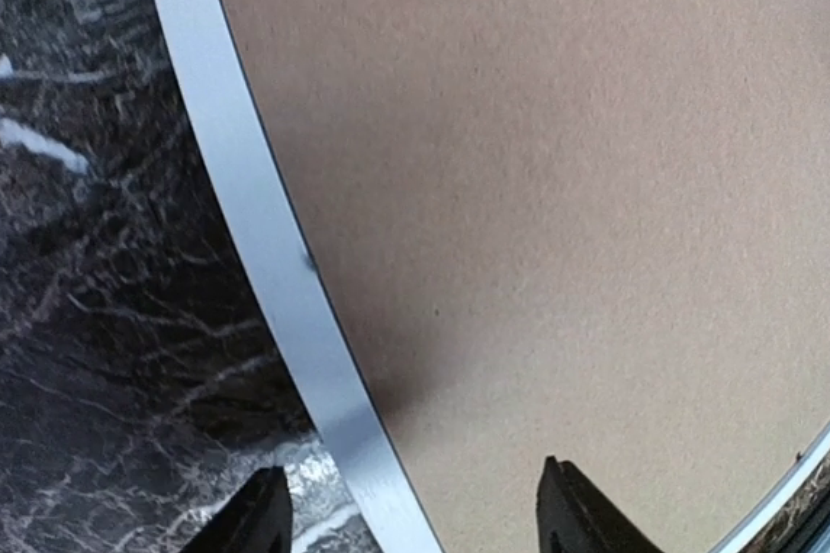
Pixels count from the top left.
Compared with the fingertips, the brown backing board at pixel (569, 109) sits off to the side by 47 mm right.
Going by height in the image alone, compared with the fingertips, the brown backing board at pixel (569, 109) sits higher.
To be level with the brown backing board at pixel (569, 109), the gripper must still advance 82 mm.
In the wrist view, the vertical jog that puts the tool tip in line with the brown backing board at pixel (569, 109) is 62 mm up.
